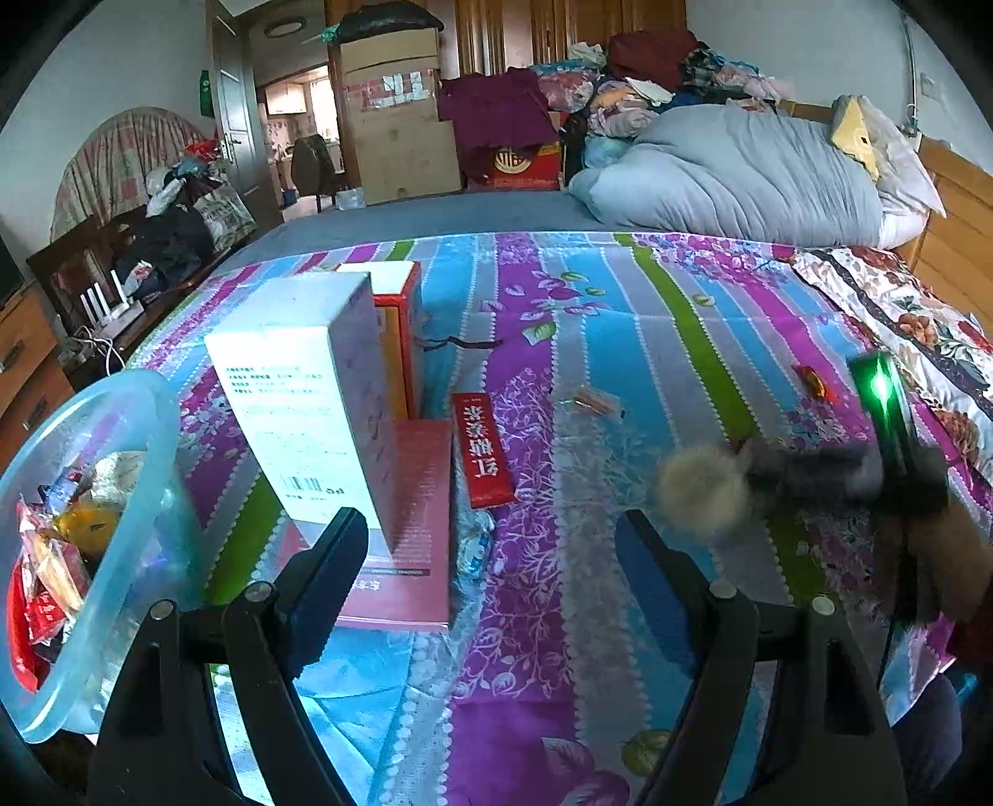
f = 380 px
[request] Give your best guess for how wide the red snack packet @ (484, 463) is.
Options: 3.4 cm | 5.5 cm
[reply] 3.4 cm
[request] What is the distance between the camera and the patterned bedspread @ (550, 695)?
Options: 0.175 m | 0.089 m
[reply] 0.175 m
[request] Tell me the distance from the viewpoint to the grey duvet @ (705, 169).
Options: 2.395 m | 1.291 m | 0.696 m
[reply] 0.696 m
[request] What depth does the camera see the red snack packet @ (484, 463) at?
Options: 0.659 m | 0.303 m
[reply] 0.303 m
